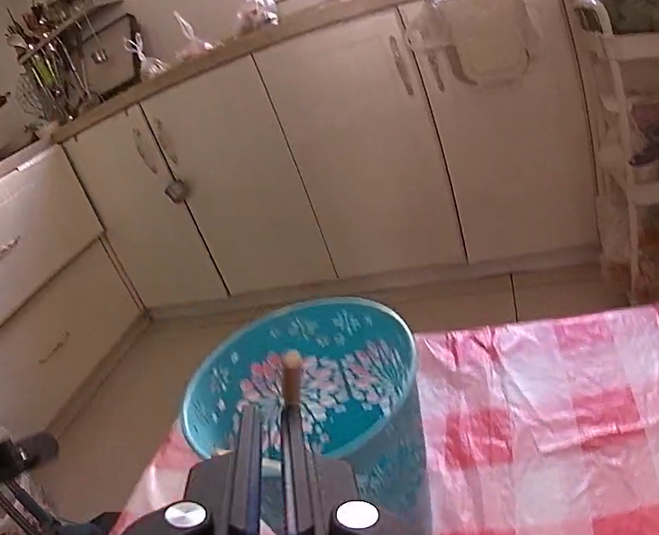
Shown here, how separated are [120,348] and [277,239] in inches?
26.74

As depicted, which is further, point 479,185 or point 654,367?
point 479,185

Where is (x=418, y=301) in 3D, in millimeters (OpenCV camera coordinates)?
(243, 91, 1289)

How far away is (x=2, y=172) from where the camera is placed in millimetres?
1088

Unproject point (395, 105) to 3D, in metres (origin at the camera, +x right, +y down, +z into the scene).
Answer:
(0.162, -0.382, 1.080)

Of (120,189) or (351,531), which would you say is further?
(120,189)

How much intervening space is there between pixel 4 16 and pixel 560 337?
232.3 centimetres

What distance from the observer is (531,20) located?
89.0 cm

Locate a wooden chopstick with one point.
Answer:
(293, 379)

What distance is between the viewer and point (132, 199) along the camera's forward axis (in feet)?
4.529

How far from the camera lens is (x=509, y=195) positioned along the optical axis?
1120 mm

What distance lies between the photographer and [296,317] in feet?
1.028

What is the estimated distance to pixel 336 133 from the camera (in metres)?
1.150

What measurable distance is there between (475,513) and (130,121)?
4.253 feet

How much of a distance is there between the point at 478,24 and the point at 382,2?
0.250 m

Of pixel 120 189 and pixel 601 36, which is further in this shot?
pixel 120 189

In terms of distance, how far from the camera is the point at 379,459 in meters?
0.221

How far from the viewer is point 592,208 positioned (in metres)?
1.069
